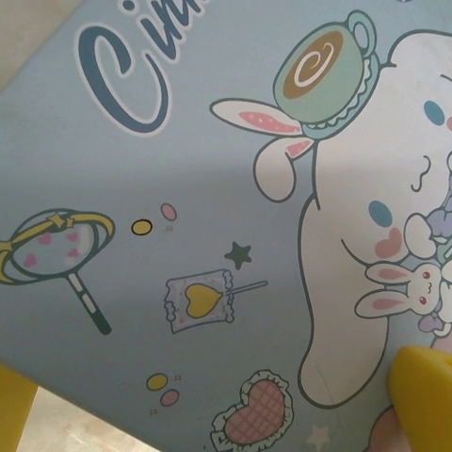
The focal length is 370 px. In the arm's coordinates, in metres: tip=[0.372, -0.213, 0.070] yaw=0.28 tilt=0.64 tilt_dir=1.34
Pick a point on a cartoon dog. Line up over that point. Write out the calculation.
Cartoon dog: pixel (407, 208)
Where the gripper would land: (215, 364)
Error right in the picture ≈ 0.045 m
Error up in the picture ≈ 0.040 m
Picture right, in the arm's axes = (cos(yaw), sin(yaw)) = (cos(0.28), sin(0.28)) = (0.961, 0.276)
Picture up, in the arm's axes = (-sin(yaw), cos(yaw)) = (-0.276, 0.961)
Move = error right × picture right + error up × picture up = 0.045 × (0.961, 0.276) + 0.040 × (-0.276, 0.961) = (0.032, 0.051) m
New position = tip + move = (0.372, -0.213) + (0.032, 0.051) = (0.404, -0.162) m
Length of the move = √(0.032² + 0.051²) = 0.060 m
Lined up already (within 0.02 m)? 0.060 ≥ 0.02, so no
